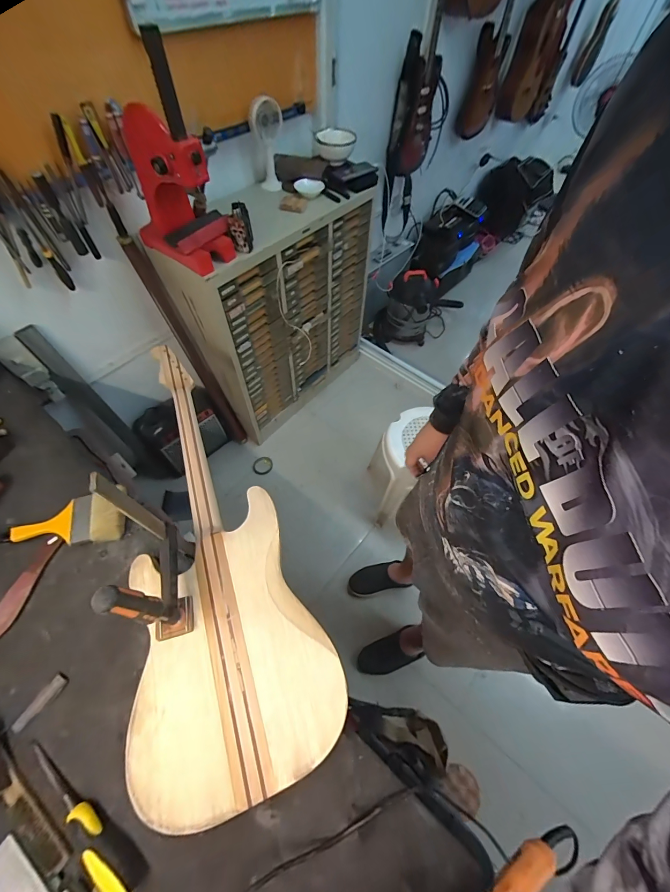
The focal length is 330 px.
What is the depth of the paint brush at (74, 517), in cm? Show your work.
Edge pixels: (8, 528), (126, 520)
True span across the view ≈ 23.5 cm
Apparent span = √((126 − 8)² + (528 − 520)²) = 118 px
Distance = focal length × true span / apparent span = 330 × 23.5 / 118 = 65.7 cm
